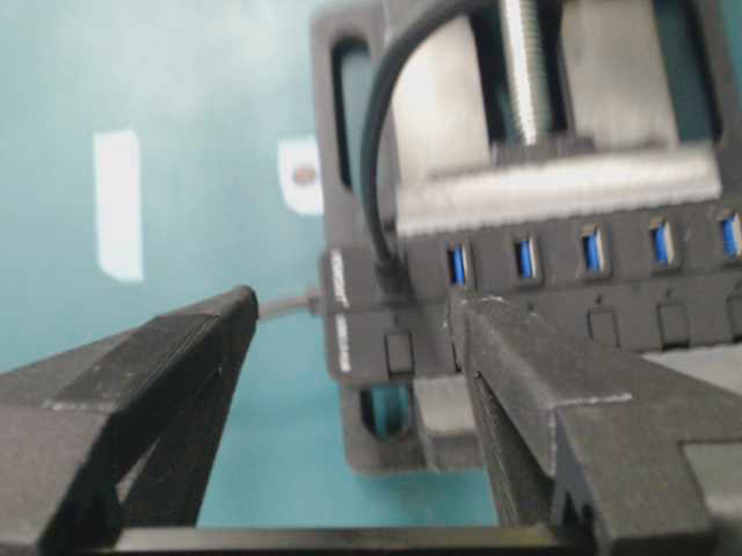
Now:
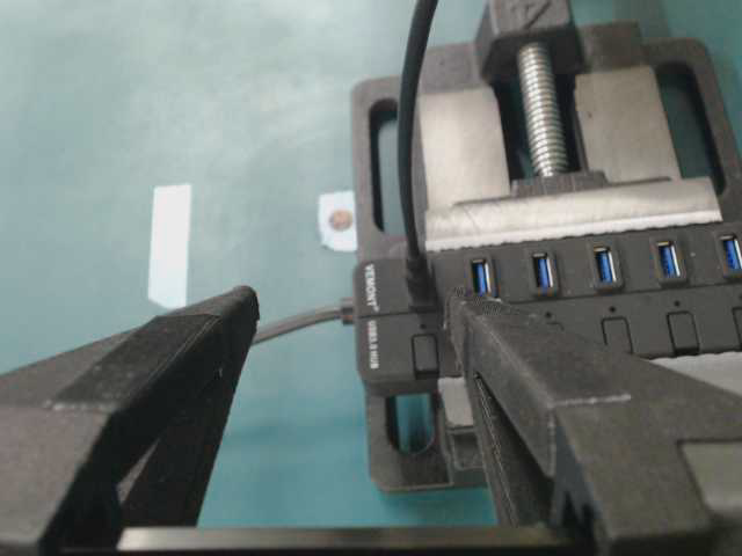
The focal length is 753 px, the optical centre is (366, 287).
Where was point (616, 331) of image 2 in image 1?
[602, 325]
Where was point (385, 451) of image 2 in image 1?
[361, 437]
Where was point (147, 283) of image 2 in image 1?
[97, 249]
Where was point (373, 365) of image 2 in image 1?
[345, 367]
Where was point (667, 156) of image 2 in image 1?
[663, 109]
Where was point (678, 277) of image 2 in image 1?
[670, 264]
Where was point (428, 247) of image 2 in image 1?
[400, 232]
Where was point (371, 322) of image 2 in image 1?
[341, 320]
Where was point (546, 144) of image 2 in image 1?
[529, 96]
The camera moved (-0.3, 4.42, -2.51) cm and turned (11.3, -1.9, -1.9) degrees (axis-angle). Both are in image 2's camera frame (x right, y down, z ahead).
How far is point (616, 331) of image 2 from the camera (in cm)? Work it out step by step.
In image 1: (602, 325)
Lens distortion: small
Without the rotation = (602, 325) rotated by (-11.3, 1.9, 1.9) degrees = (634, 487)
Shift in y = 487 - 331 = 156 px
Pixels from centre = 487 - 287 = 200 px
Depth = (focal length * move down - pixels from centre * move ahead) / shift = (753 * 4.42 - 200 * (-2.51)) / 156 = (3328.26 - (-502)) / 156 = 3830.26 / 156 = 24.6 cm
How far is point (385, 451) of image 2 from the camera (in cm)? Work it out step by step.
In image 1: (361, 437)
Lens distortion: small
Without the rotation = (361, 437) rotated by (-11.3, 1.9, 1.9) degrees = (379, 600)
Shift in y = 600 - 451 = 149 px
Pixels from centre = 600 - 287 = 313 px
Depth = (focal length * move down - pixels from centre * move ahead) / shift = (753 * 4.42 - 313 * (-2.51)) / 149 = (3328.26 - (-785.63)) / 149 = 4113.89 / 149 = 27.6 cm
